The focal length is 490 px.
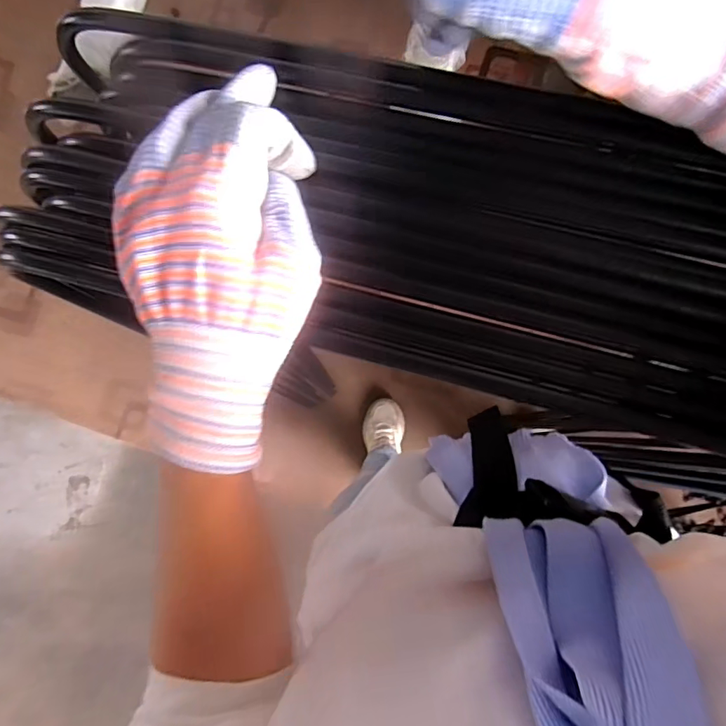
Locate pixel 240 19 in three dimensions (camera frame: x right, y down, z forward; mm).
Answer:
(-338, -939, 1290)

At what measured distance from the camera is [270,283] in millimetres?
182

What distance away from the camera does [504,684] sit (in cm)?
21.1

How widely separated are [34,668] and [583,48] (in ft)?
5.556

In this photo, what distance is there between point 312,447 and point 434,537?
1049 millimetres

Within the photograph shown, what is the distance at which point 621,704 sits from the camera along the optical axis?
0.560ft

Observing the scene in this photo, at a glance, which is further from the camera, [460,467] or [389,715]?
[460,467]

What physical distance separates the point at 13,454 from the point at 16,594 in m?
0.354

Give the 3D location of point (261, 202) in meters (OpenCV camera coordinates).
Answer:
(-0.041, -0.065, 0.192)

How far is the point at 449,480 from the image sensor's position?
1.246 ft

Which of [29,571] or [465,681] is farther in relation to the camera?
[29,571]

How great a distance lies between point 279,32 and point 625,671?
155.7cm

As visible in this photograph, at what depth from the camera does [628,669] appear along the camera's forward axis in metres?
0.184

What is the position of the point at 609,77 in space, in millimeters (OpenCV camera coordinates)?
(83, -98, 167)

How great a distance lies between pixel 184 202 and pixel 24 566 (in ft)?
4.855

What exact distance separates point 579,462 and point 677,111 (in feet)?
0.929

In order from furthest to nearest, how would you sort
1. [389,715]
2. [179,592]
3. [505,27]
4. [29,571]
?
1. [29,571]
2. [179,592]
3. [389,715]
4. [505,27]

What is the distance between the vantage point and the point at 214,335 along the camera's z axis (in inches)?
7.21

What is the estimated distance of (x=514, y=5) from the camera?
15.0 centimetres

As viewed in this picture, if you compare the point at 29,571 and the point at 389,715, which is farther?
the point at 29,571

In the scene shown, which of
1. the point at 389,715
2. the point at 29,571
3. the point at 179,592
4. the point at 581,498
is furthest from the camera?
the point at 29,571

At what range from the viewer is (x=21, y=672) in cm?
127.4

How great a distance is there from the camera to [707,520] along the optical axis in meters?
1.137
